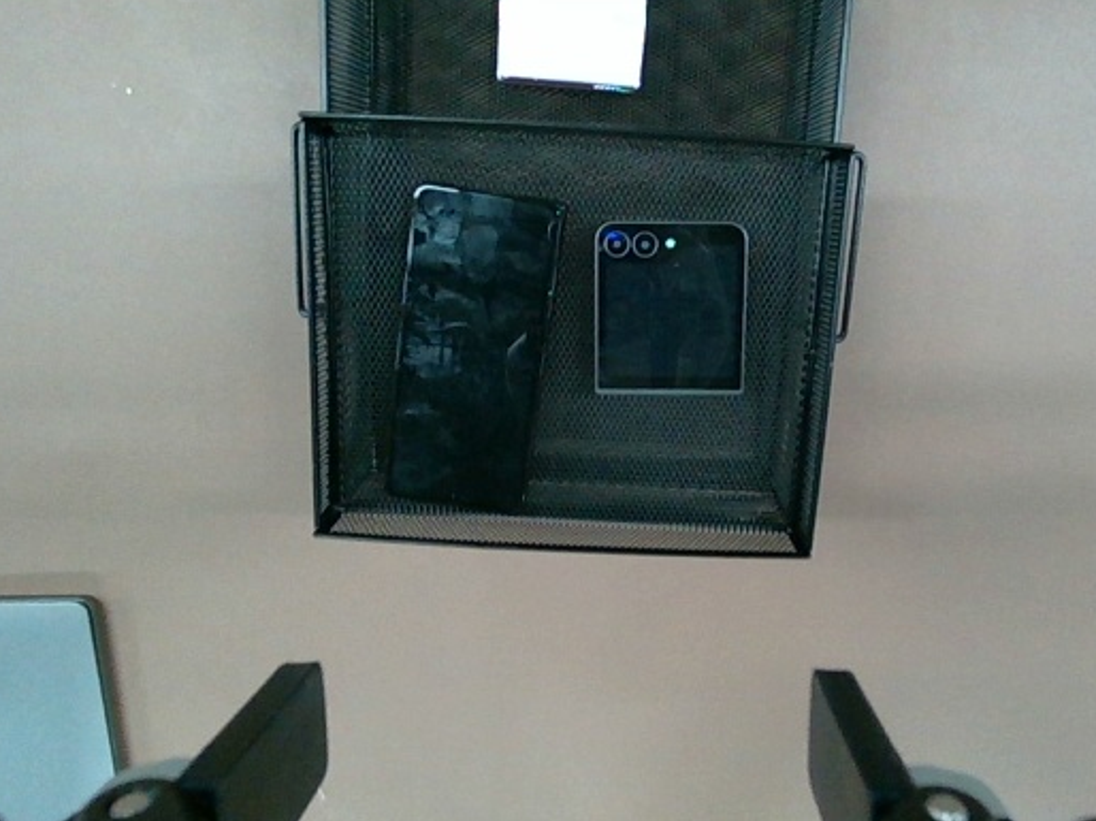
Operator: After turning the image a quarter turn clockwise, would the squarish black folded phone at x=670, y=308 sit above or below the long black slab phone at x=470, y=344? Return JSON.
Robot: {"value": "below"}
Operator: If you walked around to the far side and faced the camera, would the long black slab phone at x=470, y=344 be on your left or right relative to the squarish black folded phone at x=670, y=308? Return JSON.
Robot: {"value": "right"}
